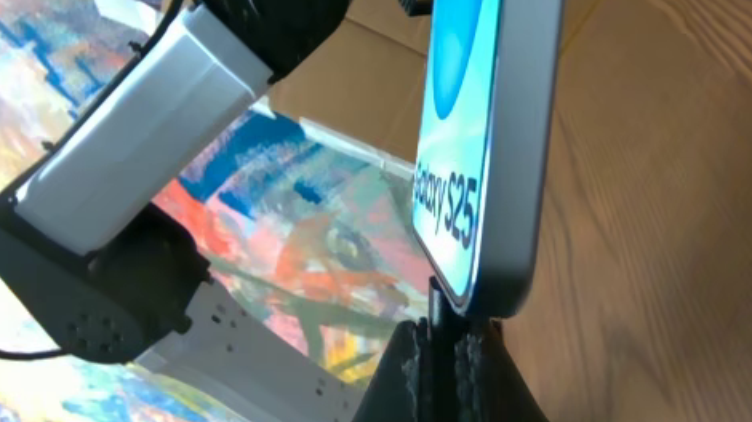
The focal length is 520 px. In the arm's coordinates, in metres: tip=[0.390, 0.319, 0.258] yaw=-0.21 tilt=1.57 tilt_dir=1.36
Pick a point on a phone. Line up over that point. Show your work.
Phone: at (503, 128)
Where the gripper would land: below the image
Error right in the image ≈ 0.048 m
Error up in the image ≈ -0.012 m (measured in the arm's xy plane; from this camera angle, the point appears above the landing spot)
Image right, in the arm's axes = (cos(yaw), sin(yaw)) = (cos(-0.21), sin(-0.21)) = (0.978, -0.208)
Image up, in the arm's axes = (-sin(yaw), cos(yaw)) = (0.208, 0.978)
Move = error right · image right + error up · image up = 0.048 · (0.978, -0.208) + (-0.012) · (0.208, 0.978) = (0.044, -0.022) m
Target = tip + move = (0.390, 0.319) + (0.044, -0.022) = (0.434, 0.297) m
Length of the move = √(0.044² + (-0.022)²) = 0.049 m
Lined up before the move (within 0.02 m)? 0.049 ≥ 0.02, so no
